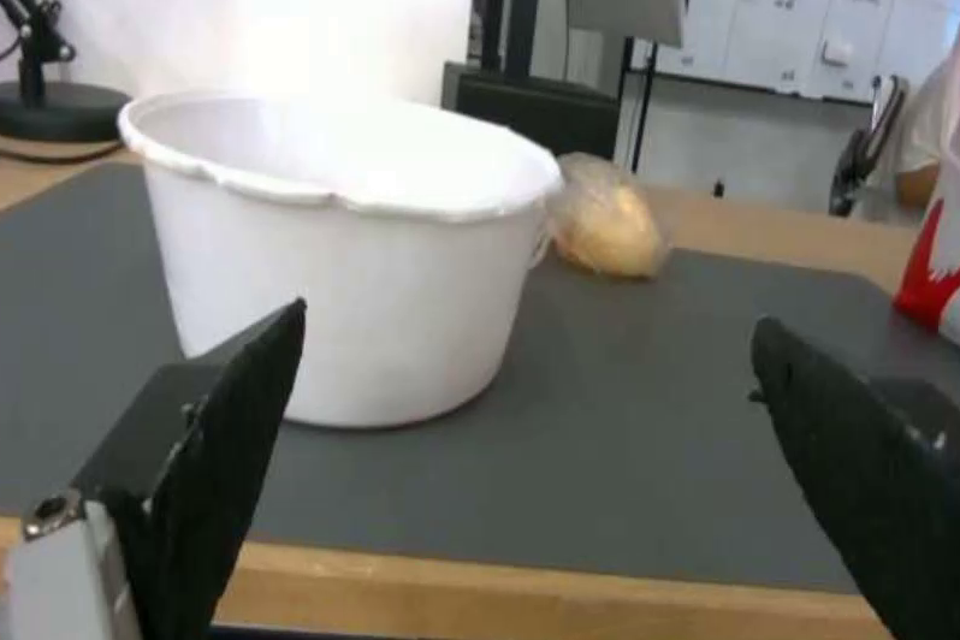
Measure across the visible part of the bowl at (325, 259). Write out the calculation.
Physical span ≈ 18.2 cm
Edges: (160, 250), (530, 271)
Span in the image = √((530 - 160)² + (271 - 250)²) = 371 px
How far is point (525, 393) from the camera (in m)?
0.340
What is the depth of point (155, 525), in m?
0.076
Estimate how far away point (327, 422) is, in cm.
27.9
